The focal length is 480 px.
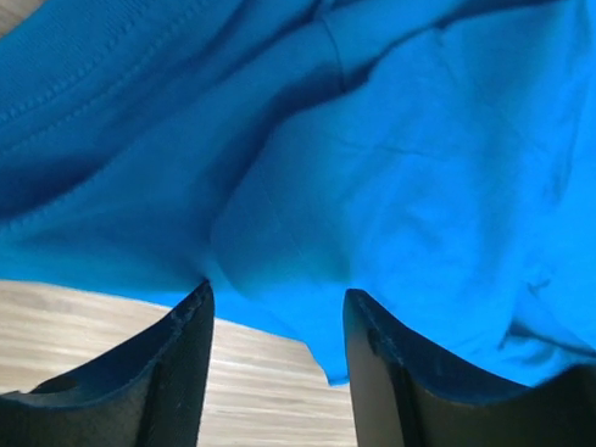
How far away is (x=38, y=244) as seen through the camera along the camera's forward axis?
4.80 inches

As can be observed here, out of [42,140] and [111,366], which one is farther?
[42,140]

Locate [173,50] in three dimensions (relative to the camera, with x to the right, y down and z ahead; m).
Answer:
(-0.029, -0.040, 0.112)

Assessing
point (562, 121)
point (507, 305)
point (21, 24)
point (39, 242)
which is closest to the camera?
point (21, 24)

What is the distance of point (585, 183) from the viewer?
0.200 meters

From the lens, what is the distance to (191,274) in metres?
0.150

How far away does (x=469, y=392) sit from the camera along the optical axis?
2.53 inches

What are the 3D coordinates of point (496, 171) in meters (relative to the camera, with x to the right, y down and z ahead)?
(0.065, -0.017, 0.156)

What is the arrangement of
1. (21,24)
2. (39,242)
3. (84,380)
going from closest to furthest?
(84,380), (21,24), (39,242)

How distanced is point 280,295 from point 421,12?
89 millimetres

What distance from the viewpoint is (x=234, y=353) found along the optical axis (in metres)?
0.213

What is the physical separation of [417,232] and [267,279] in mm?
56

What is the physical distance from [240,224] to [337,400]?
0.616ft

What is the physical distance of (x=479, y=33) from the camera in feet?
0.424

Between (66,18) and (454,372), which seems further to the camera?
(66,18)

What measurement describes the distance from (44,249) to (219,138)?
0.054m

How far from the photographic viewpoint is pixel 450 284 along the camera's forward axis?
0.183m

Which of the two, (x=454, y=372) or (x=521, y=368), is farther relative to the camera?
(x=521, y=368)

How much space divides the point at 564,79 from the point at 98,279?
0.152 metres

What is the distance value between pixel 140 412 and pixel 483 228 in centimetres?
13.6

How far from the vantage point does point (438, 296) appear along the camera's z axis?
18.6 cm

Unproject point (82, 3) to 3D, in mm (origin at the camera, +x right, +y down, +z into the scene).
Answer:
(-45, -46, 100)

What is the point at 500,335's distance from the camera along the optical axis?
0.223 metres
